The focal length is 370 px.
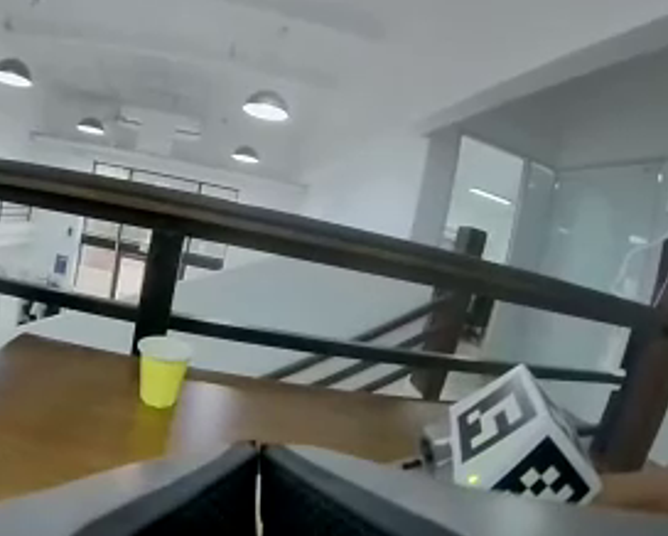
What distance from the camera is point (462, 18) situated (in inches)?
102.78

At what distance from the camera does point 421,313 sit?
2.504m

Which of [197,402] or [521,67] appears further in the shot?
[521,67]

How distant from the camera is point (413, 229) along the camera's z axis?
3341mm

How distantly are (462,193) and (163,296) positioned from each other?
12.021 ft

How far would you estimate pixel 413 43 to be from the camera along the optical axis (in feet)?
10.925

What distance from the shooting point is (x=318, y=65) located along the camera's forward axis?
397.9 cm

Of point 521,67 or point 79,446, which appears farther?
point 521,67

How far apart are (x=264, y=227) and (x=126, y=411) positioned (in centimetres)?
36.7

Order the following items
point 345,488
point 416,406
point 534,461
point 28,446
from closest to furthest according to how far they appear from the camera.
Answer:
point 345,488 → point 534,461 → point 28,446 → point 416,406

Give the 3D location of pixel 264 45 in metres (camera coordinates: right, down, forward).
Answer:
(-0.697, -2.501, 3.740)

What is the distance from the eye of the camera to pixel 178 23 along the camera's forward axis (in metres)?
3.418

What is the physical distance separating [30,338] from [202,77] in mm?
4400

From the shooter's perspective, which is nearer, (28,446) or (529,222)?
(28,446)

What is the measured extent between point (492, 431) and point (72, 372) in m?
0.514

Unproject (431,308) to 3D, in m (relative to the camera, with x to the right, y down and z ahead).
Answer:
(0.653, 0.270, 2.527)

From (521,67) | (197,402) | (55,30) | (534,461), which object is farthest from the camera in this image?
(55,30)

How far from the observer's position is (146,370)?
418 millimetres

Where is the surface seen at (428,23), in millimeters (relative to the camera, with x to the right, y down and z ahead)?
(944, -2205, 3088)

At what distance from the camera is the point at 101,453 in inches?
12.12

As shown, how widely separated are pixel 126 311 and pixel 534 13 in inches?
102.76

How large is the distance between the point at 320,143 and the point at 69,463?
4633 mm

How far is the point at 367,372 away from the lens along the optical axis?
2293 mm
